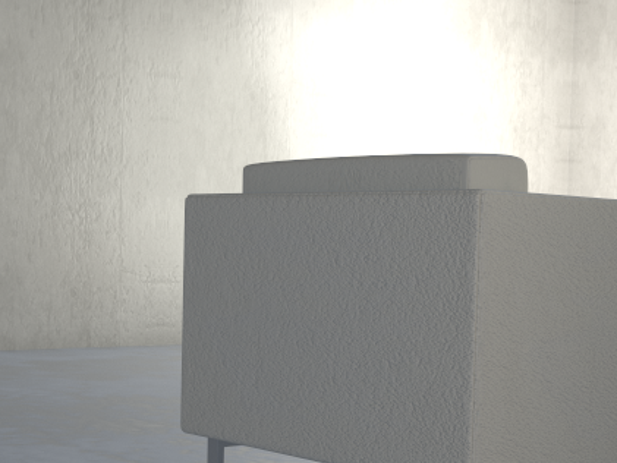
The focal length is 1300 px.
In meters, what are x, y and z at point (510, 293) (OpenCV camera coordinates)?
(0.29, 0.09, 1.87)

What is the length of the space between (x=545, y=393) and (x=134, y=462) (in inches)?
52.3

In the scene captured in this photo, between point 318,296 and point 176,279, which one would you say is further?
point 176,279

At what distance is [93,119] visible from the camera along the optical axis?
616 cm

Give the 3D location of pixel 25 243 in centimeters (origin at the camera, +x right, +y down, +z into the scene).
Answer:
(-126, 6, 594)

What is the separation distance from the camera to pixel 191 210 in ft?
7.83

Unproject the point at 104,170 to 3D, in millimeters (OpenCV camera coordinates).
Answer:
(-947, -279, 6199)

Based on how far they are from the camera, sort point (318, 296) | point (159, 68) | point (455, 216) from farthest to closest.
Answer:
point (159, 68)
point (318, 296)
point (455, 216)

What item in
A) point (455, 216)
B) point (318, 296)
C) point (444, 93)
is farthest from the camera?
point (444, 93)

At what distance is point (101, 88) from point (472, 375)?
460cm

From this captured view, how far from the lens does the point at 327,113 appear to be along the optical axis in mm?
7049

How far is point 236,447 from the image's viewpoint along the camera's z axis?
3219mm

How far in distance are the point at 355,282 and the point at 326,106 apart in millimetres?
5069

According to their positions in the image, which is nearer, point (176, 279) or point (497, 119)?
point (176, 279)

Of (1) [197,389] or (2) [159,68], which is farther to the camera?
(2) [159,68]

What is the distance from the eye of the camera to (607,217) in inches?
79.0

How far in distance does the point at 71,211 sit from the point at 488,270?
446cm

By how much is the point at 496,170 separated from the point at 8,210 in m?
4.24

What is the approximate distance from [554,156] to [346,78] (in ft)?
5.83

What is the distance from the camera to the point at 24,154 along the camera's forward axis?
5.94m

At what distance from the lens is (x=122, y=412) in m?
3.84

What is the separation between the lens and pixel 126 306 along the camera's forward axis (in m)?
6.27

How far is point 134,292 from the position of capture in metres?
6.30
